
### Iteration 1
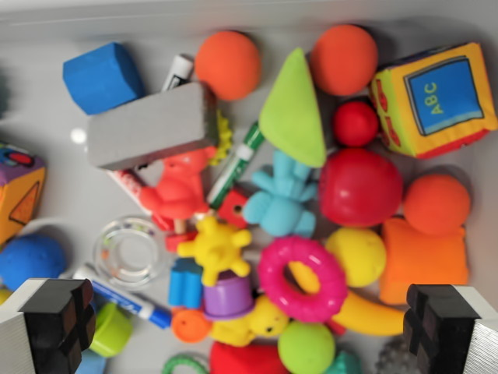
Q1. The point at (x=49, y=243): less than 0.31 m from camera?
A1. No.

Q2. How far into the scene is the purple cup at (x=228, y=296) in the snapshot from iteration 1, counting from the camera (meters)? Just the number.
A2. 0.403


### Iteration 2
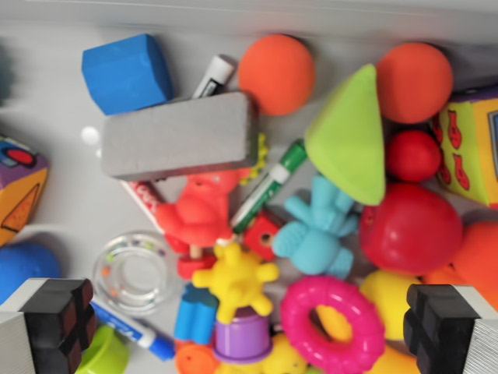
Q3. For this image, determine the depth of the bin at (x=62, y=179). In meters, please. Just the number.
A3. 0.366

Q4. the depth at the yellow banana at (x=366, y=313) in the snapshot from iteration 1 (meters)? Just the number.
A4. 0.431

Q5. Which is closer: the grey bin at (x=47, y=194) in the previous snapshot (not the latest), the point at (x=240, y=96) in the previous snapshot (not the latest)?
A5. point at (x=240, y=96) in the previous snapshot (not the latest)

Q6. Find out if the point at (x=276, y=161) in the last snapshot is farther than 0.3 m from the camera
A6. Yes.

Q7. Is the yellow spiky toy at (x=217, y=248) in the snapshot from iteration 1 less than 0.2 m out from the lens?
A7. No.

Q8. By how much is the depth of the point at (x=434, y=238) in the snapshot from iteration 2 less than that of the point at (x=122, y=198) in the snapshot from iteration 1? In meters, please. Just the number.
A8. 0.123

